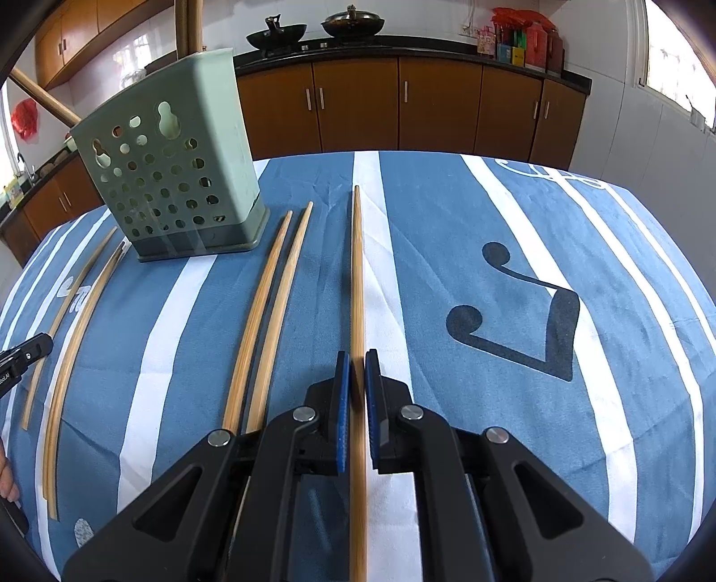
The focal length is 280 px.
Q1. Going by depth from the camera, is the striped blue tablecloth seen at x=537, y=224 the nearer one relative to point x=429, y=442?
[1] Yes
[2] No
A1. 2

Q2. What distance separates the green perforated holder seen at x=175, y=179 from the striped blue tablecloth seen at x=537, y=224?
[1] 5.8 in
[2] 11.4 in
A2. 2

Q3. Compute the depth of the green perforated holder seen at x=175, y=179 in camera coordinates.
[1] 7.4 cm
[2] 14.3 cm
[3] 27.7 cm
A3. 2

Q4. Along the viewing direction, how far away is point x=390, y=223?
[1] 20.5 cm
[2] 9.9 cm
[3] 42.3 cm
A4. 1

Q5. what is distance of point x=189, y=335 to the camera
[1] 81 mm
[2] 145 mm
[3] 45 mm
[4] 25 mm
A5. 2

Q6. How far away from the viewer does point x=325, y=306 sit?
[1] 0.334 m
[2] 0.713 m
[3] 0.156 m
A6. 3

